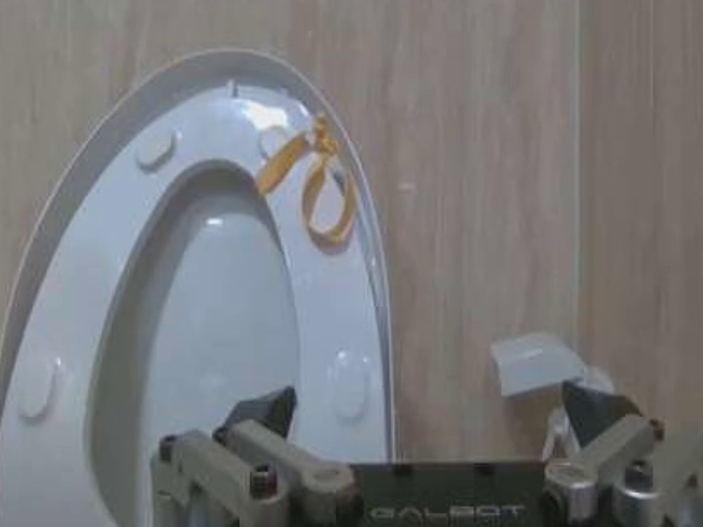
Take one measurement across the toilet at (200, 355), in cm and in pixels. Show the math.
Actual size ≈ 38.7 cm
Opposite edges: (5, 328), (392, 382)
Apparent size = √((392 - 5)² + (382 - 328)²) = 391 px
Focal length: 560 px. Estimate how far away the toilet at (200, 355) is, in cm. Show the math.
Distance = focal length · actual size / apparent size = 560 · 38.7 / 391 = 55.4 cm
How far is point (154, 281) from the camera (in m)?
0.592
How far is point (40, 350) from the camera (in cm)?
53.5
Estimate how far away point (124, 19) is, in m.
0.860
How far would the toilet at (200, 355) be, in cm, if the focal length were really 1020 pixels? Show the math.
Distance = focal length · actual size / apparent size = 1020 · 38.7 / 391 = 101.0 cm
